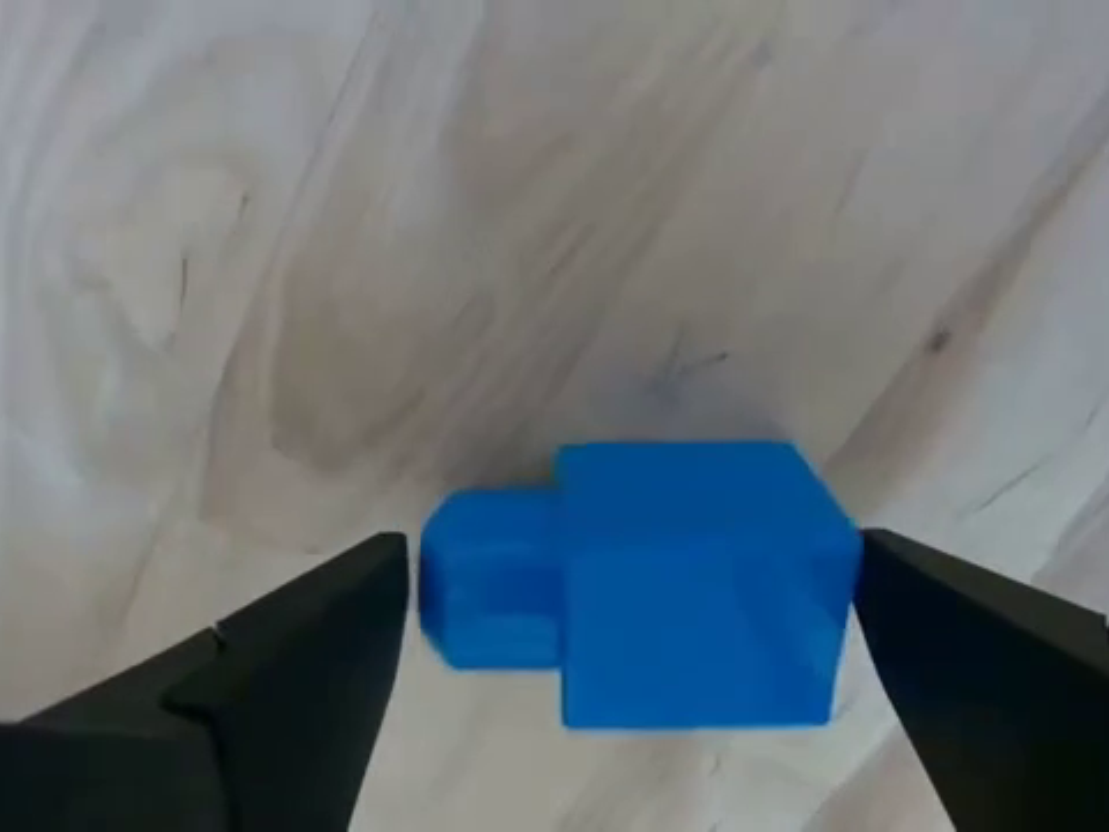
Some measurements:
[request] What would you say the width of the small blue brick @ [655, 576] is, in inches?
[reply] 2.3 in wide.
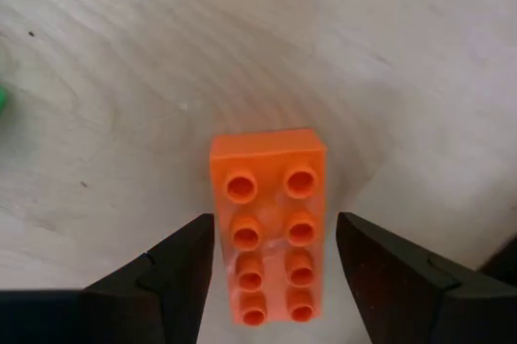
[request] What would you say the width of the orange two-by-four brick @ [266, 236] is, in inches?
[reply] 1.3 in wide.
